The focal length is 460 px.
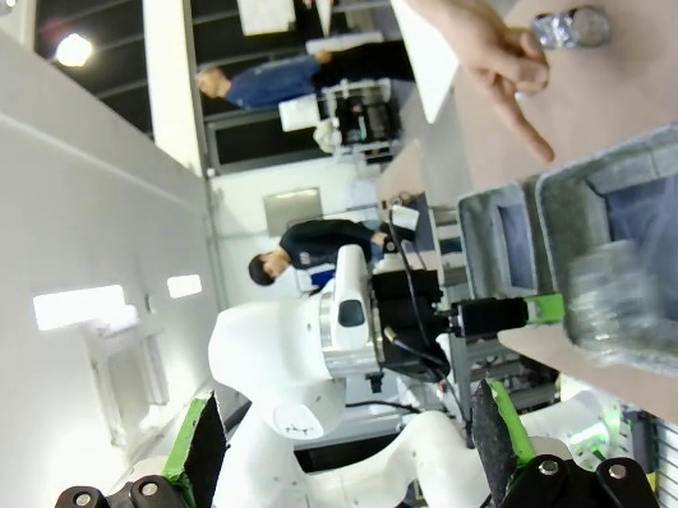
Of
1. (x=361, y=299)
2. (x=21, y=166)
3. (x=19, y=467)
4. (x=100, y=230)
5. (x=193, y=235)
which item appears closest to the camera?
(x=361, y=299)

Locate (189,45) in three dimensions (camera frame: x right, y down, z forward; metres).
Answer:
(-2.020, -2.899, 5.798)

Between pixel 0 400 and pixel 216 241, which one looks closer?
pixel 0 400

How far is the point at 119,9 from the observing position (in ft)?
17.923

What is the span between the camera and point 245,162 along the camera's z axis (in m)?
6.072

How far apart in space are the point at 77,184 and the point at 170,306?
1640 mm

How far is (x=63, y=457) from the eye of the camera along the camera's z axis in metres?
1.893

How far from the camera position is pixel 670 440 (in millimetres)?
593

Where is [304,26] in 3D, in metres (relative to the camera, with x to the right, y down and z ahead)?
(-0.469, -3.295, 6.216)

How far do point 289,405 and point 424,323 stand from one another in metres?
0.162

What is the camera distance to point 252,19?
237.85 inches

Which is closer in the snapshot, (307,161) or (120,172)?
(120,172)

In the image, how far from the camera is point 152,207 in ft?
13.070

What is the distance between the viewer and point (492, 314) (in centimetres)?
38.6

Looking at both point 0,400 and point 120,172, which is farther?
point 120,172

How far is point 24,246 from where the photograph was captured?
2.006m

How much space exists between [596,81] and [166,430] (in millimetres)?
3594

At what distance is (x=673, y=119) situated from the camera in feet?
1.241

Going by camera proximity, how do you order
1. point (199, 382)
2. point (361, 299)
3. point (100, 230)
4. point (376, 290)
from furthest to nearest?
point (199, 382)
point (100, 230)
point (376, 290)
point (361, 299)

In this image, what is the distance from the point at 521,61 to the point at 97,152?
129.12 inches

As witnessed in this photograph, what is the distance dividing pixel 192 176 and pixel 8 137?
3.543 m

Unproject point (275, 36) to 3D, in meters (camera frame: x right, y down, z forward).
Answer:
(-0.883, -3.120, 6.173)

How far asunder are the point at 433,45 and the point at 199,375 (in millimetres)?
3937
